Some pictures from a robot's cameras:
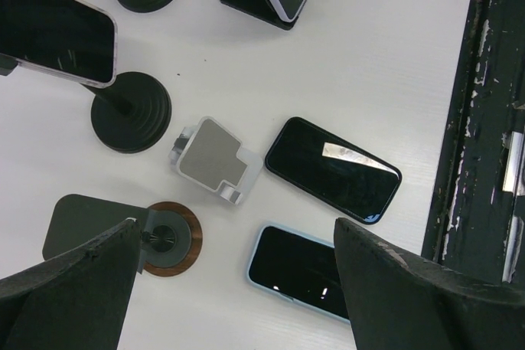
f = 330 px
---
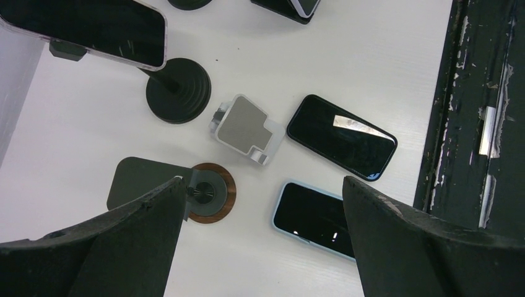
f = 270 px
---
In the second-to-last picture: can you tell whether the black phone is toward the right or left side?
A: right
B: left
A
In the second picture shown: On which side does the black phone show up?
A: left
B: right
B
